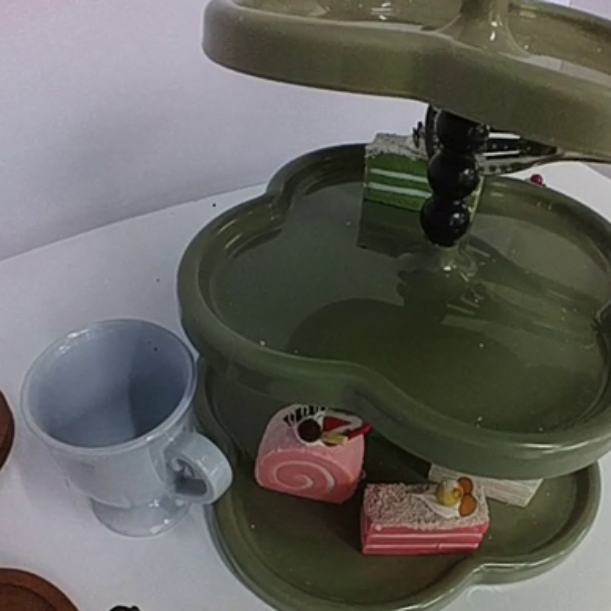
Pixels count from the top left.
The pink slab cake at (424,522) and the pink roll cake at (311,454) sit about 0.069m from each other.
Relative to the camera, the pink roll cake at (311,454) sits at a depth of 0.275m.
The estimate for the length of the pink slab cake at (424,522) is 0.068m.
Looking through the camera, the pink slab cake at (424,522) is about 0.268m away.
